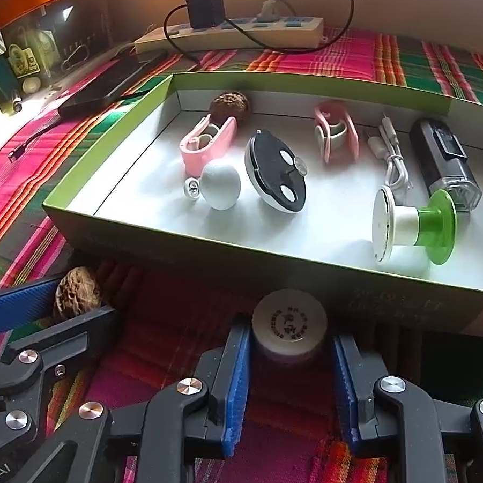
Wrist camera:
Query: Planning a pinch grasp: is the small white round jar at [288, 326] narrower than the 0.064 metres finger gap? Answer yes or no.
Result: Yes
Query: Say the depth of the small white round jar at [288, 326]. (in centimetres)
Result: 11
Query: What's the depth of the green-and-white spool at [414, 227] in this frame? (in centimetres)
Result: 13
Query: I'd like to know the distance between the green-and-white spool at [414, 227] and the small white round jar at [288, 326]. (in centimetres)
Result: 6
